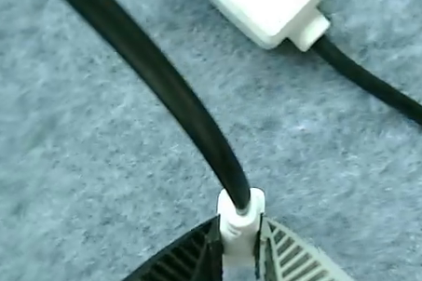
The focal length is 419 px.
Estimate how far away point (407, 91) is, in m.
0.13
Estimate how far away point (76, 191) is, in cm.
14.3
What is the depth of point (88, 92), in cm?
13.8
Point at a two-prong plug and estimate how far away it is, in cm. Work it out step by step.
Location: (238, 216)
Endpoints: (219, 225), (259, 227)
Size in pixels = √((259 - 219)² + (227 - 225)²) = 40 px
True size ≈ 1.2 cm
Depth = focal length × true size / size in pixels = 419 × 1.2 / 40 = 12.6 cm
